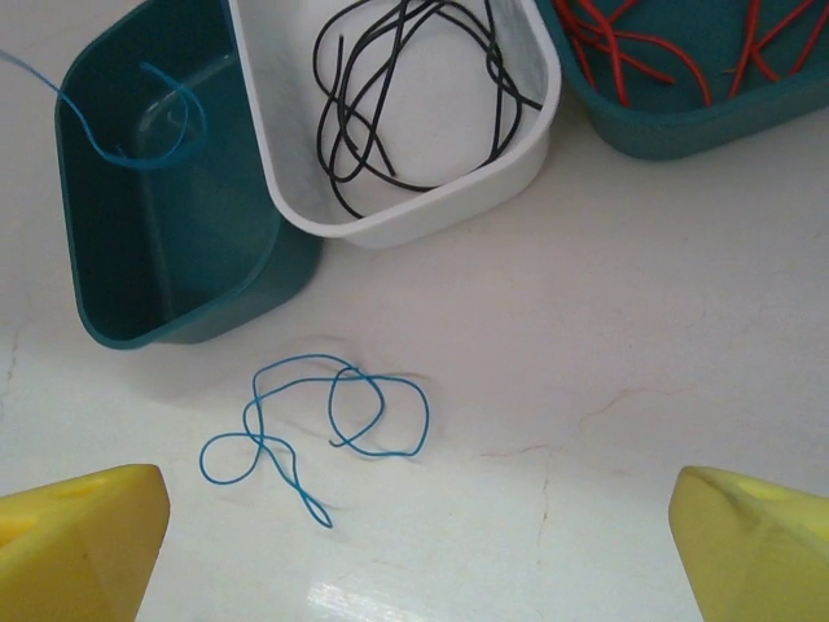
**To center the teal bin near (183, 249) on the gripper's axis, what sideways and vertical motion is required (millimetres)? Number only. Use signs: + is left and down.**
(179, 60)

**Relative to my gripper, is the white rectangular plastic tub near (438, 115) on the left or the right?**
right

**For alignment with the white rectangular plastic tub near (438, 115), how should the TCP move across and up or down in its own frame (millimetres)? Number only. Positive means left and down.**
(-13, -38)

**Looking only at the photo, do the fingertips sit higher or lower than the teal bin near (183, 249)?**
lower

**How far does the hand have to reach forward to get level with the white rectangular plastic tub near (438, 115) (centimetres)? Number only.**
27.9

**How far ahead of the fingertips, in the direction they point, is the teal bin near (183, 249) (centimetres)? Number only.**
29.6

